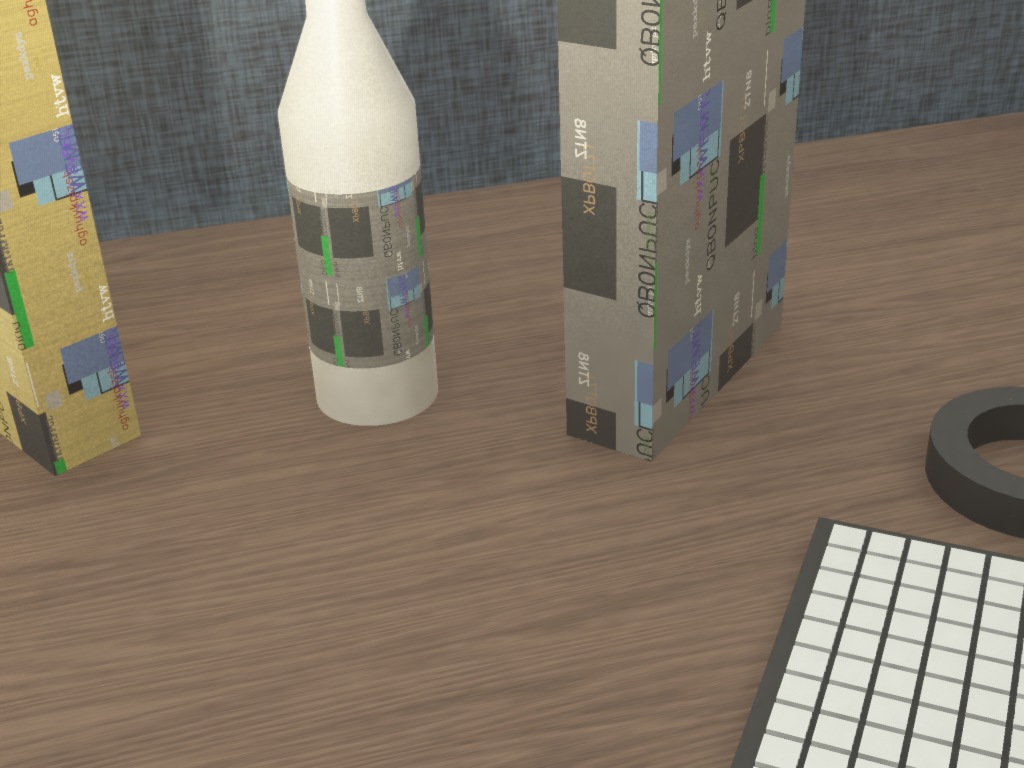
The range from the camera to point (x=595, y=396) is 0.753 metres.
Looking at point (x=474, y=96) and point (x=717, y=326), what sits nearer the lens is point (x=717, y=326).
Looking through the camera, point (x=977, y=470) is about 0.693 metres away.
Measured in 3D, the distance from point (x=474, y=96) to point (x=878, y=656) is 0.668 metres.
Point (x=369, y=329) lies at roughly 0.764 metres from the camera.
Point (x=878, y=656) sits 0.592 metres from the camera.
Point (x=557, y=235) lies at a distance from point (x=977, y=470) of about 0.419 metres.
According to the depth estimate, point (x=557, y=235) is 1.019 metres from the camera.
